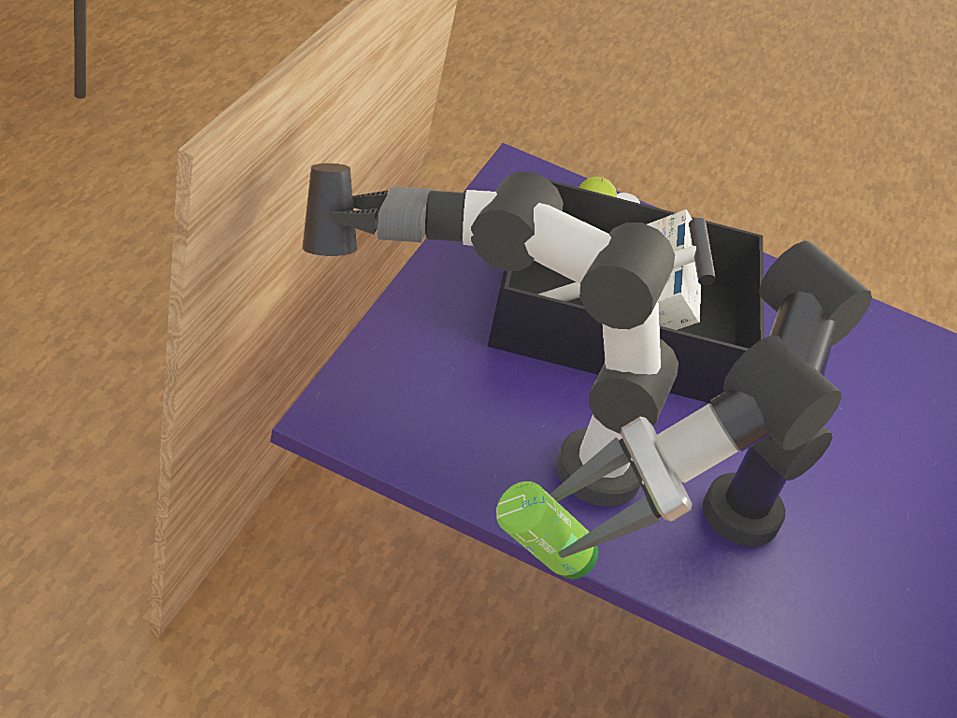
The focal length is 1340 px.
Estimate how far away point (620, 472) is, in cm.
186.8
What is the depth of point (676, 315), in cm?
203.1
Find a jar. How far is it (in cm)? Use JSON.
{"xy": [544, 528], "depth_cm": 145.9}
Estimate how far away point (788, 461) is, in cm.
174.5
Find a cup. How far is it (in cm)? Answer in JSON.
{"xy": [320, 206], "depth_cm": 177.3}
